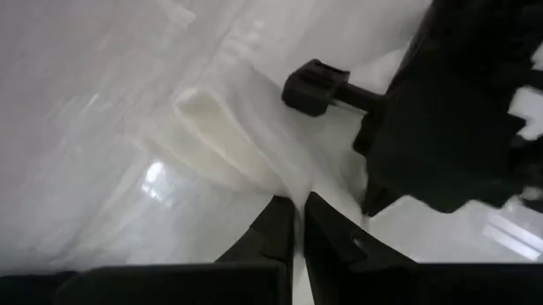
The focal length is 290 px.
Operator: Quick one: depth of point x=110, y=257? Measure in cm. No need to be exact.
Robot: I'd say 22 cm.
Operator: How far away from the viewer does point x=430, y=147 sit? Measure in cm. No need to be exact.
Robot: It's roughly 13 cm from the lens.
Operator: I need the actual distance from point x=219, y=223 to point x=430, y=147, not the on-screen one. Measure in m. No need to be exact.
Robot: About 0.17 m.
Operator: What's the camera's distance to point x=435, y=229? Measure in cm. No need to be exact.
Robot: The depth is 27 cm.
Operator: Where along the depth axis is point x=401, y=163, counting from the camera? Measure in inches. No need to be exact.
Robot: I'd estimate 5 in.
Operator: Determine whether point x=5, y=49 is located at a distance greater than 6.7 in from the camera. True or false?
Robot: true
